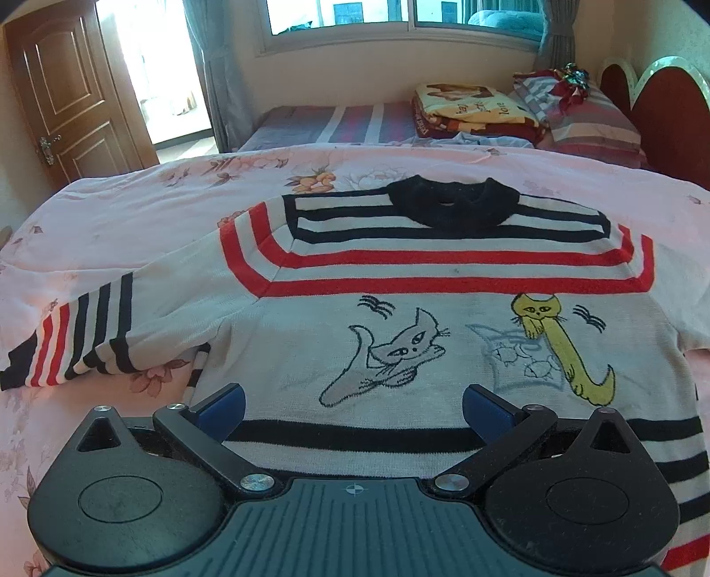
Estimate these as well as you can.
How far does the spot at x=285, y=347 lie from the point of view of this shot?
(1) 102.0 cm
(2) 51.0 cm
(3) 25.5 cm
(4) 12.7 cm
-> (3)
Which one is more in the foreground, the pink floral bed at x=133, y=209 or the spot at x=360, y=394?
(1) the spot at x=360, y=394
(2) the pink floral bed at x=133, y=209
-> (1)
In this picture, how far from the camera is the small white sweater at x=444, y=337?
(1) 38.7 cm
(2) 25.1 cm
(3) 59.8 cm
-> (2)
